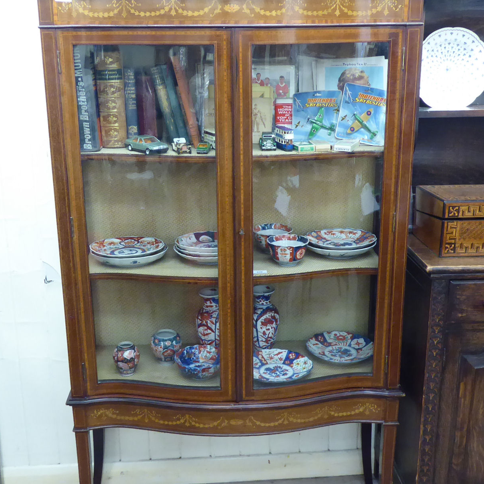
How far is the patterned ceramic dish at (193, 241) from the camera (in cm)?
168.0
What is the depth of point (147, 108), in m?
1.623
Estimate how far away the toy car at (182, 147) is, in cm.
161.8
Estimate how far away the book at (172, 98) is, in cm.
161.3
